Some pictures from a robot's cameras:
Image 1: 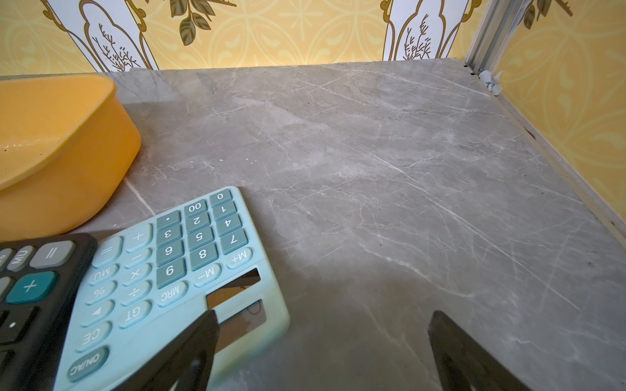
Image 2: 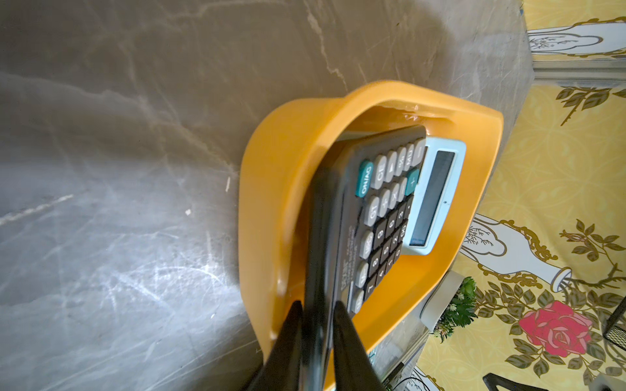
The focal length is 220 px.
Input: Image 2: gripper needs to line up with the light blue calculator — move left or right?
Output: right
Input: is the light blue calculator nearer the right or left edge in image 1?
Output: left
